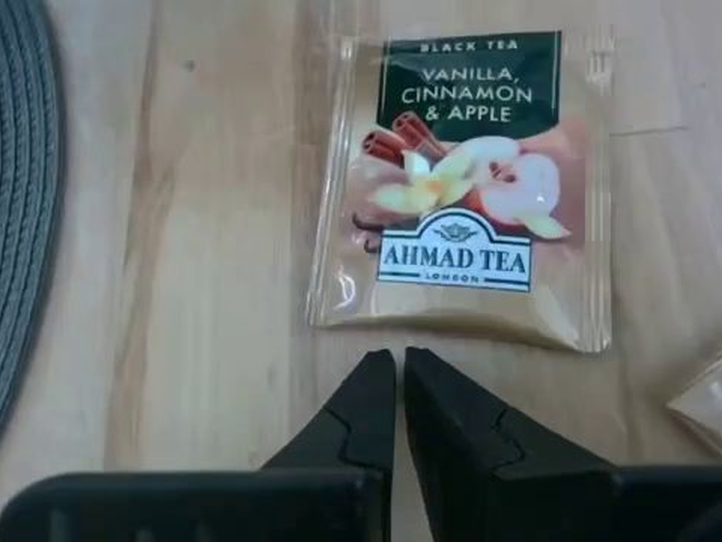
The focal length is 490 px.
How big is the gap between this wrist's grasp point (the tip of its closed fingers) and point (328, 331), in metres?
0.016

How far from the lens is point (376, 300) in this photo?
112 mm

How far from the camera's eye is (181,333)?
11.9 centimetres

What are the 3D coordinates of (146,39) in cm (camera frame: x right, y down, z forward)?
(-6.4, -6.9, 14.4)

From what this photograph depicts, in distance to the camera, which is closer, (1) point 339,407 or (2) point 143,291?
(1) point 339,407

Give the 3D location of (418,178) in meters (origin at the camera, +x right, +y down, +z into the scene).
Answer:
(0.014, -0.022, 0.116)

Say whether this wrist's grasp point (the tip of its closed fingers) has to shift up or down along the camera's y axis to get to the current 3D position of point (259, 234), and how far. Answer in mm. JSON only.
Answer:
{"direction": "up", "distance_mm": 29}

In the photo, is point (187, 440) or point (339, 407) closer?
point (339, 407)

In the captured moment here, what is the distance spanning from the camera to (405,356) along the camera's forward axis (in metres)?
0.104

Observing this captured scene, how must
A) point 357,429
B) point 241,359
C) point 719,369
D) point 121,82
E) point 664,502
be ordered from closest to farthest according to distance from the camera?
point 664,502, point 357,429, point 719,369, point 241,359, point 121,82

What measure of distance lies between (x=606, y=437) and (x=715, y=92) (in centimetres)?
8.0

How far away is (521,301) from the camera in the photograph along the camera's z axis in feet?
0.348

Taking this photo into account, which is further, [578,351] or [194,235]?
[194,235]

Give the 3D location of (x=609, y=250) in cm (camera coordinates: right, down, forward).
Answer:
(5.3, -0.4, 10.5)

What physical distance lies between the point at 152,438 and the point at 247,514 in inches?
3.59

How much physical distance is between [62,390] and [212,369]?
0.042 metres

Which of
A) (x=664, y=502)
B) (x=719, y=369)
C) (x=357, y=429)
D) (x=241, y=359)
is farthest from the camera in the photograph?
(x=241, y=359)

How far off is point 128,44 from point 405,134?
0.302 feet

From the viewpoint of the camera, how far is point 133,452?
11.4 cm

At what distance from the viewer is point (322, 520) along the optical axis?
1.40 inches

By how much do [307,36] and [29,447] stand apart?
12.9 centimetres

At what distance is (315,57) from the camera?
0.131 m

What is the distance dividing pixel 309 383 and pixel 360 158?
56 millimetres

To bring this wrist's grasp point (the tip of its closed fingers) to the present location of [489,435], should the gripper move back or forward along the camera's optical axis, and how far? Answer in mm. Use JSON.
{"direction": "back", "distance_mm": 43}

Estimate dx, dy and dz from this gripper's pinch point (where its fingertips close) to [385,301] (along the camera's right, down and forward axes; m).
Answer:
(-0.002, -0.013, 0.002)

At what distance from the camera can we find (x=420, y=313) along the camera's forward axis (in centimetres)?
11.0

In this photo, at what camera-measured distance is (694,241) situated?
10.3cm
